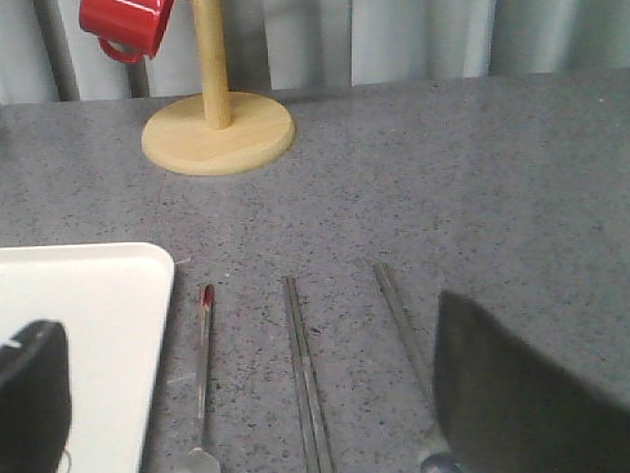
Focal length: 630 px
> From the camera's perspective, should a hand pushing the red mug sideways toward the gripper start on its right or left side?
left
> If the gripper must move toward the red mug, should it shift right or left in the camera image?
left
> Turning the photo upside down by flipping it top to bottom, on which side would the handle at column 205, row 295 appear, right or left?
left
